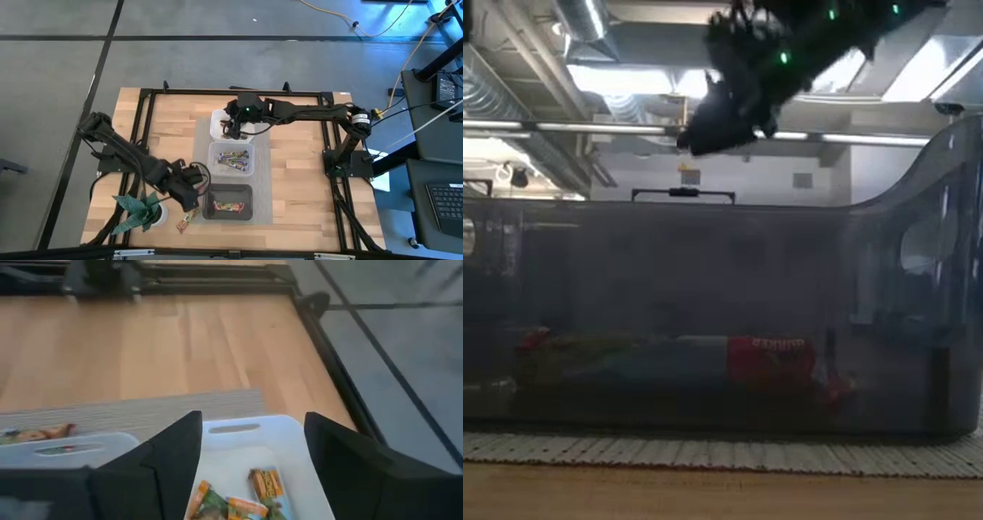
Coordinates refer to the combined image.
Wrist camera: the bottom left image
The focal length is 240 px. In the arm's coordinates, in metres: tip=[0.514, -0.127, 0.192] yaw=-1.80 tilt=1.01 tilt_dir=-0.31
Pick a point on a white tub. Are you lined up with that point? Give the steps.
White tub: pixel (289, 437)
Where the gripper would land, going straight down: (218, 507)
Offset right in the image ≈ 0.074 m
Offset up in the image ≈ 0.067 m
Image right, in the arm's axes = (cos(yaw), sin(yaw)) = (cos(-1.80), sin(-1.80)) = (-0.227, -0.974)
Image up, in the arm's axes = (-sin(yaw), cos(yaw)) = (0.974, -0.227)
Move = offset right × image right + offset up × image up = 0.074 × (-0.227, -0.974) + 0.067 × (0.974, -0.227) = (0.048, -0.087) m
New position = tip + move = (0.514, -0.127) + (0.048, -0.087) = (0.562, -0.214) m
Distance to move = √(0.048² + (-0.087)²) = 0.099 m
Lined up (within 0.02 m)? 0.099 ≥ 0.02, so no
